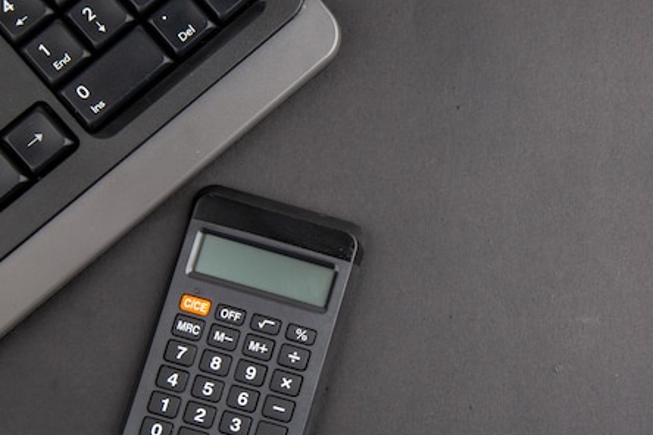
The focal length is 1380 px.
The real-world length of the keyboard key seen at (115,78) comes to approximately 3.5 centimeters.
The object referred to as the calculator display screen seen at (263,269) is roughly 4.8 centimeters long.
